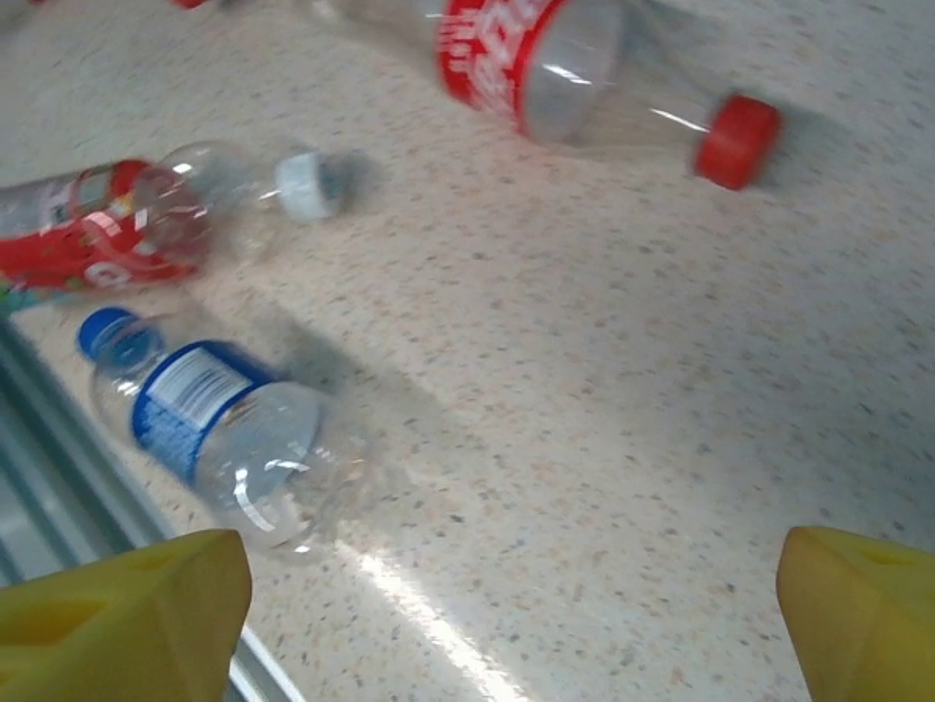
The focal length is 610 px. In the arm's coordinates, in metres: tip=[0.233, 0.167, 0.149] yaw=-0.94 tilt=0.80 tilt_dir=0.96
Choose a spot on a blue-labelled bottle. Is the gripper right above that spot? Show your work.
Blue-labelled bottle: pixel (258, 443)
Spot straight below the gripper: (632, 531)
Gap right in the image ≈ -0.121 m
Gap up in the image ≈ 0.031 m
Image right, in the arm's axes = (cos(yaw), sin(yaw)) = (cos(-0.94), sin(-0.94)) = (0.590, -0.808)
Image up, in the arm's axes = (-sin(yaw), cos(yaw)) = (0.808, 0.590)
Move = gap right × image right + gap up × image up = -0.121 × (0.590, -0.808) + 0.031 × (0.808, 0.590) = (-0.046, 0.116) m
New position = tip + move = (0.233, 0.167) + (-0.046, 0.116) = (0.187, 0.283) m
Length of the move = √((-0.046)² + 0.116²) = 0.125 m
Lined up (within 0.02 m)? 0.125 ≥ 0.02, so no
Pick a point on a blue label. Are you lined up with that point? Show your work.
Blue label: pixel (210, 374)
Spot straight below the gripper: (632, 531)
Gap right in the image ≈ -0.149 m
Gap up in the image ≈ 0.058 m
Image right, in the arm's axes = (cos(yaw), sin(yaw)) = (cos(-0.94), sin(-0.94)) = (0.590, -0.808)
Image up, in the arm's axes = (-sin(yaw), cos(yaw)) = (0.808, 0.590)
Move = gap right × image right + gap up × image up = -0.149 × (0.590, -0.808) + 0.058 × (0.808, 0.590) = (-0.041, 0.155) m
New position = tip + move = (0.233, 0.167) + (-0.041, 0.155) = (0.192, 0.322) m
Length of the move = √((-0.041)² + 0.155²) = 0.160 m
Lined up (within 0.02 m)? 0.160 ≥ 0.02, so no
